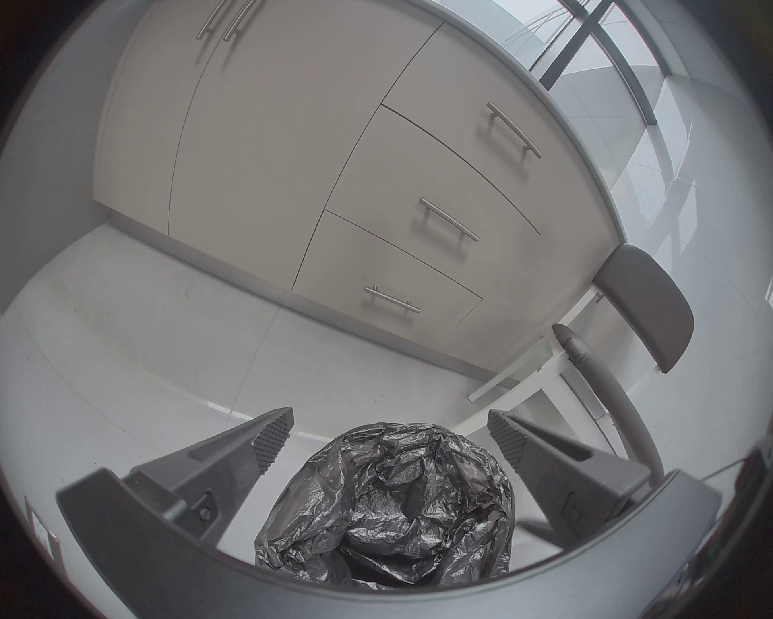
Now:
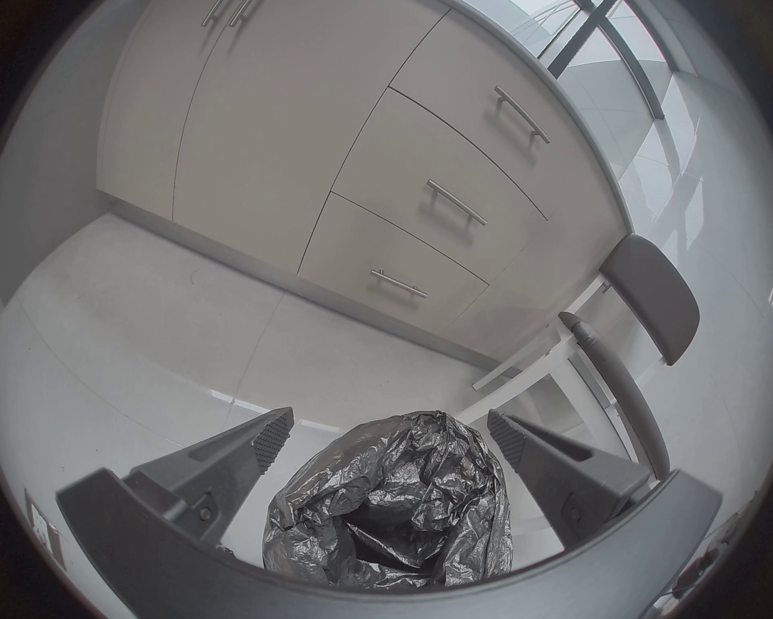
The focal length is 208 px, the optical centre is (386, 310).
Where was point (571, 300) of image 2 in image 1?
[564, 311]
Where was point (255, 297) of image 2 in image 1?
[250, 312]
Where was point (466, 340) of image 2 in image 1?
[461, 352]
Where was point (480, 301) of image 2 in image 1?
[474, 315]
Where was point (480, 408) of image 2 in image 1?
[476, 420]
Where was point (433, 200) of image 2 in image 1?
[425, 217]
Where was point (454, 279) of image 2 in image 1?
[448, 294]
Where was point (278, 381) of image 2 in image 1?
[274, 397]
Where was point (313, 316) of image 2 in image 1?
[308, 331]
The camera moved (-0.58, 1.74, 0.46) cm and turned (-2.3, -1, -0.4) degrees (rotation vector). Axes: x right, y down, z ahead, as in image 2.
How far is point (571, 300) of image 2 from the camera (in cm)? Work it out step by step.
Match in image 1: (564, 311)
Lens distortion: too large to triangulate
Depth by eye ≈ 56.9 cm
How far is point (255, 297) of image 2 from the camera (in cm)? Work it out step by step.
Match in image 1: (250, 312)
Lens distortion: too large to triangulate
Depth by eye ≈ 50.9 cm
